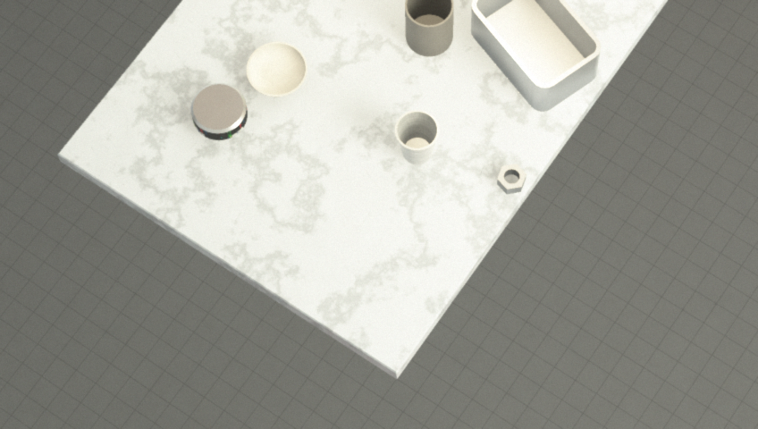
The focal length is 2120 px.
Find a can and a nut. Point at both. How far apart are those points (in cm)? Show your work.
Can: at (219, 111), depth ≈ 323.3 cm
Nut: at (514, 172), depth ≈ 320.9 cm
Difference in the image plane ≈ 45.7 cm
Depth difference = 323.3 - 320.9 = 2.4 cm
Distance = sqrt(difference in the image plane^2 + depth difference^2) = sqrt(45.7^2 + 2.4^2) = 45.8 cm
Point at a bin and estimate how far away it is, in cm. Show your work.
Position in the image: (537, 47)
Edge pixels: (499, 68), (571, 8)
Span in pixels = sqrt((571 - 499)^2 + (68 - 8)^2) = 94 px
Real span ≈ 14.4 cm
Depth = focal length * real span / span in pixels = 2120 * 14.4 / 94 = 324.8 cm
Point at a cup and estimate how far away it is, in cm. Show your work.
Position in the image: (416, 136)
Edge pixels: (416, 110), (416, 164)
Span in pixels = 164 - 110 = 54 px
Real span ≈ 8.2 cm
Depth = focal length * real span / span in pixels = 2120 * 8.2 / 54 = 321.9 cm
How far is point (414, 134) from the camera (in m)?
3.234
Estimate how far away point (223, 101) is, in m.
3.239
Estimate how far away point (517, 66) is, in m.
3.209
